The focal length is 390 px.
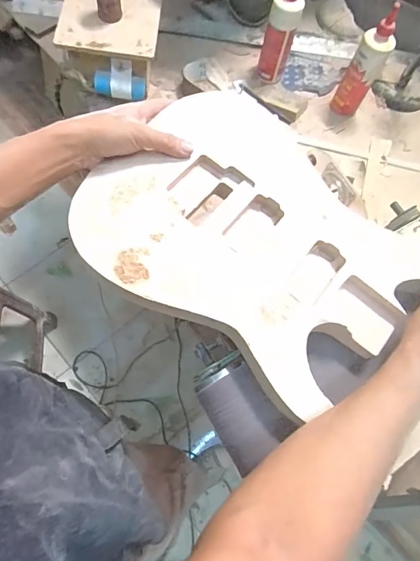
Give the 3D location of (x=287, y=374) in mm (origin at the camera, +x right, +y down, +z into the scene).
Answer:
(77, 95, 400)

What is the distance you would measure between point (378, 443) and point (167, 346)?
109.9 cm

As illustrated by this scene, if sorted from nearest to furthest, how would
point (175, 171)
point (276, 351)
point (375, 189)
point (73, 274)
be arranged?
point (276, 351) < point (175, 171) < point (375, 189) < point (73, 274)

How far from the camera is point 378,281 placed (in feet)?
1.464

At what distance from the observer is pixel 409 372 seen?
0.363m

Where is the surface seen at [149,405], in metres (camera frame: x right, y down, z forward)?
(-0.205, 0.419, 1.318)

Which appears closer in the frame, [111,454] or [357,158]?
[111,454]

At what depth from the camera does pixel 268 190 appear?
46.8cm

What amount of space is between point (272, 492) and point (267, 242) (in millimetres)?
255

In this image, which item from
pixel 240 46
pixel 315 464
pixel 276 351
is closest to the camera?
pixel 315 464

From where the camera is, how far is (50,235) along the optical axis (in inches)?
59.91

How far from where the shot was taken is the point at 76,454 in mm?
365

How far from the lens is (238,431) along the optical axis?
1.367 ft

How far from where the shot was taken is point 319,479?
0.983ft

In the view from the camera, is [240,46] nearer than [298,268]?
No

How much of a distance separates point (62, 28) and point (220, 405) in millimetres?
783

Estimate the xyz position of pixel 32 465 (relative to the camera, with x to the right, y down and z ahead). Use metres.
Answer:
(-0.138, 0.143, 0.304)

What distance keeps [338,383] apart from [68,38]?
0.798 meters

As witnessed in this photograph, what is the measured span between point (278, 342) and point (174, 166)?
0.759 feet

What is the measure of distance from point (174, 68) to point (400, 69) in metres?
0.560

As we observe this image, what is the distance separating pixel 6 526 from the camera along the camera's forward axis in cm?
19.8

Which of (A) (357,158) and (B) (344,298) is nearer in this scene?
(B) (344,298)

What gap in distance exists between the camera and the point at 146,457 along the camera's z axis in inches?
25.06
